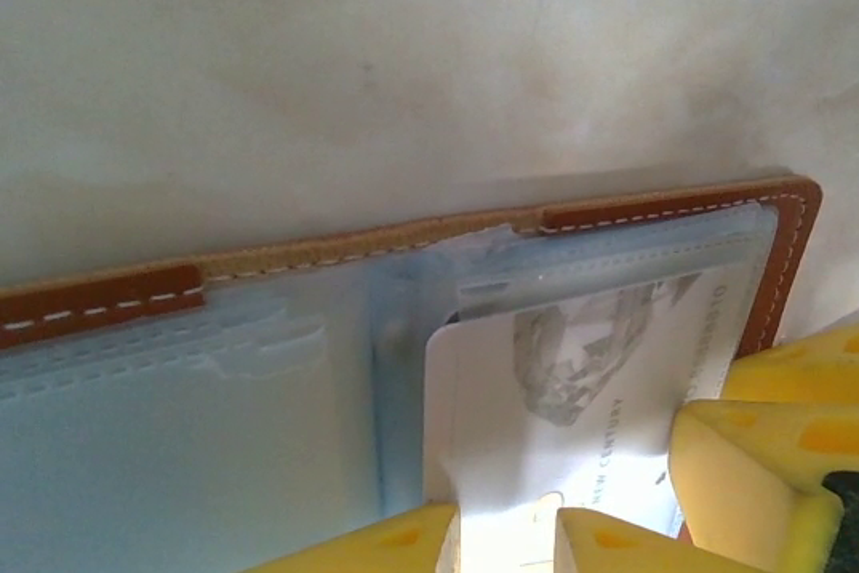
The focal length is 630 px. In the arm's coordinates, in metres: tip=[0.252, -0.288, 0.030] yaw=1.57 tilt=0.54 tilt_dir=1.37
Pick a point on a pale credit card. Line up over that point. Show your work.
Pale credit card: pixel (560, 397)
Spot straight below the gripper: (491, 514)
Gap right in the image ≈ 0.011 m
Gap up in the image ≈ 0.018 m
Image right, in the arm's axes = (cos(yaw), sin(yaw)) = (cos(1.57), sin(1.57)) = (0.001, 1.000)
Image up, in the arm's axes = (-sin(yaw), cos(yaw)) = (-1.000, 0.001)
Move = gap right · image right + gap up · image up = 0.011 · (0.001, 1.000) + 0.018 · (-1.000, 0.001) = (-0.018, 0.011) m
Goal = tip + move = (0.252, -0.288) + (-0.018, 0.011) = (0.234, -0.277) m
Distance to move = √((-0.018)² + 0.011²) = 0.021 m
Lined up before moving (within 0.02 m)? 0.021 ≥ 0.02, so no
